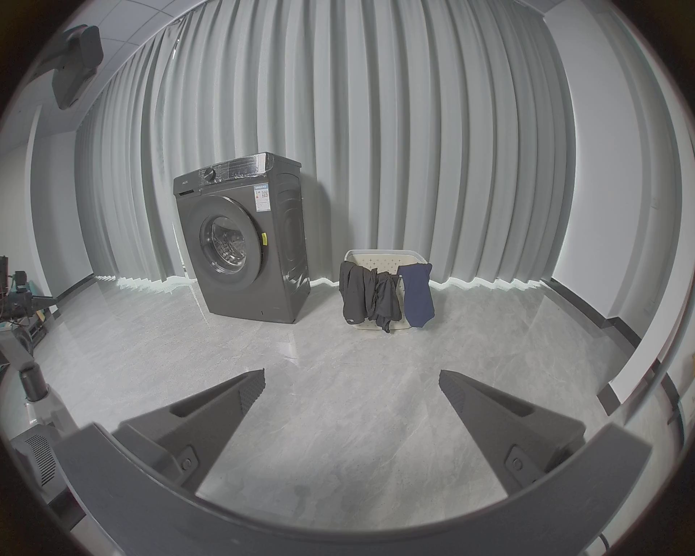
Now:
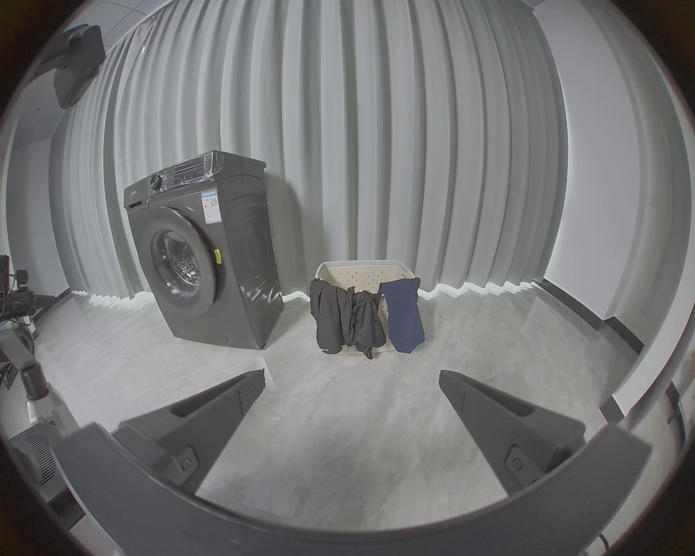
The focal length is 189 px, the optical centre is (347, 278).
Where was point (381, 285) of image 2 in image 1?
[399, 267]
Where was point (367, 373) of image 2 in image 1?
[385, 344]
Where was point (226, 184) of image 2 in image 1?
[275, 180]
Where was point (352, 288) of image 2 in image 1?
[375, 269]
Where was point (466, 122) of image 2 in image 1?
[477, 130]
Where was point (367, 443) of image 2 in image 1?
[384, 399]
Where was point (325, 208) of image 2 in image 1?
[350, 204]
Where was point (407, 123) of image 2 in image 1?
[424, 131]
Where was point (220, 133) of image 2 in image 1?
[257, 135]
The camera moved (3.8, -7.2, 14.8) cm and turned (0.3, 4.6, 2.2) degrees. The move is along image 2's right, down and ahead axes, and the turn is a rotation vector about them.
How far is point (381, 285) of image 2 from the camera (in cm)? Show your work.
Same point in image 1: (399, 267)
Lens distortion: small
Corrected for the turn = (399, 267) rotated by (-0.3, -4.6, -2.2) degrees = (383, 267)
Parallax in y = 267 − 285 = -18 px
Pixels from centre = 267 − 278 = -11 px
Depth = (focal length × move down − pixels from centre × move ahead) / parallax = (189 × (-7.2) − (-11) × 14.8) / (-18) = (-1360.8 − (-162.8)) / (-18) = -1198 / (-18) = 66.6 cm
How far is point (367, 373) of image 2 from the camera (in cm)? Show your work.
Same point in image 1: (385, 344)
Lens distortion: too large to triangulate
Depth by eye ≈ 71.4 cm
